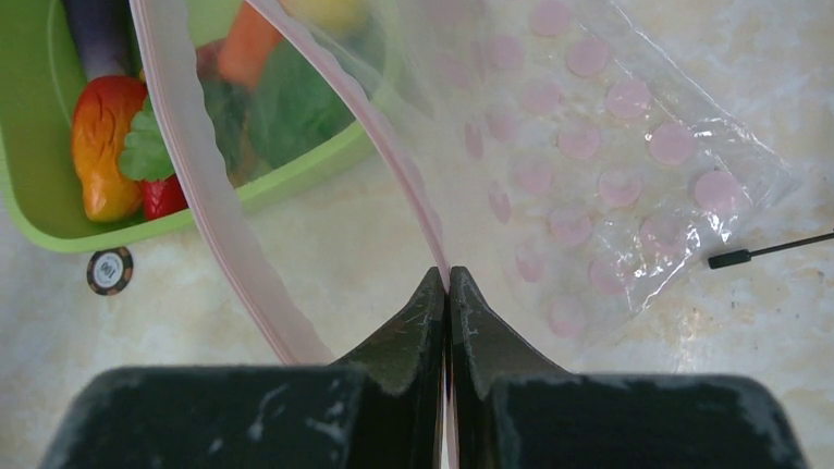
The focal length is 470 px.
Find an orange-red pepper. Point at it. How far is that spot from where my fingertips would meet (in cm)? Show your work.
Where the fingertips would meet: at (449, 276), depth ~ 14.9 cm
Orange-red pepper: at (110, 101), depth ~ 32.7 cm
Forward = object depth - fingertip depth = 32.7 - 14.9 = 17.8 cm
Right of the fingertips ~ -24.3 cm
Down from the fingertips ~ -9.7 cm
Distance = sqrt(forward**2 + right**2 + down**2) = sqrt(17.8**2 + (-24.3)**2 + (-9.7)**2) = 31.6 cm
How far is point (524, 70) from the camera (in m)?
0.331
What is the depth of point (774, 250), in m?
0.275
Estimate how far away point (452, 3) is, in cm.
34.9
